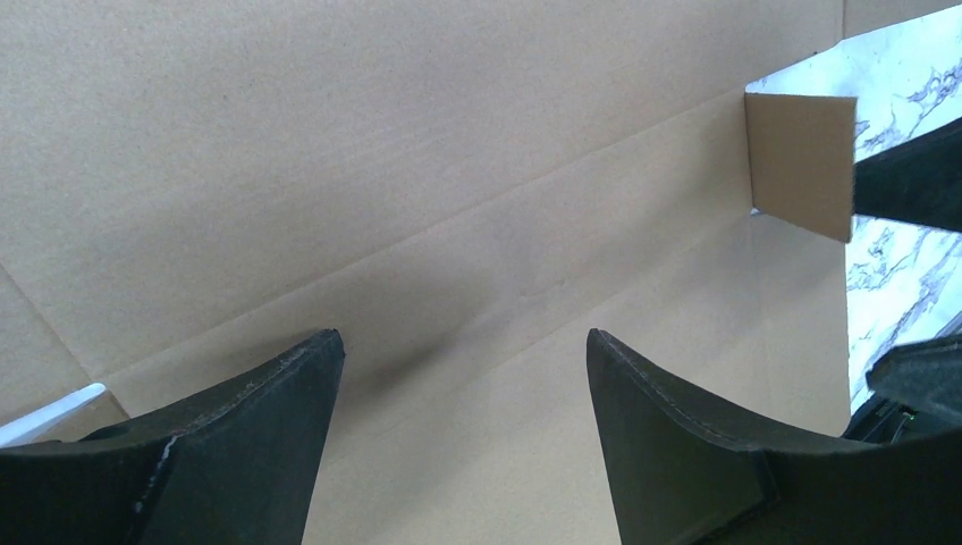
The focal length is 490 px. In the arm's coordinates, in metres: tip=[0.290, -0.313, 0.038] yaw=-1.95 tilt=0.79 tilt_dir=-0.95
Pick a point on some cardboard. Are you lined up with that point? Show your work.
Cardboard: at (439, 176)
Where the gripper would land, going straight down: (433, 321)
Error right in the image ≈ 0.002 m
Error up in the image ≈ 0.048 m
Image right, in the arm's axes = (cos(yaw), sin(yaw)) = (cos(-1.95), sin(-1.95)) = (-0.370, -0.929)
Image up, in the arm's axes = (-sin(yaw), cos(yaw)) = (0.929, -0.370)
Move = error right · image right + error up · image up = 0.002 · (-0.370, -0.929) + 0.048 · (0.929, -0.370) = (0.044, -0.020) m
New position = tip + move = (0.290, -0.313) + (0.044, -0.020) = (0.334, -0.333) m
Distance to move = √(0.044² + (-0.020)²) = 0.048 m
Lined up (within 0.02 m)? 0.048 ≥ 0.02, so no
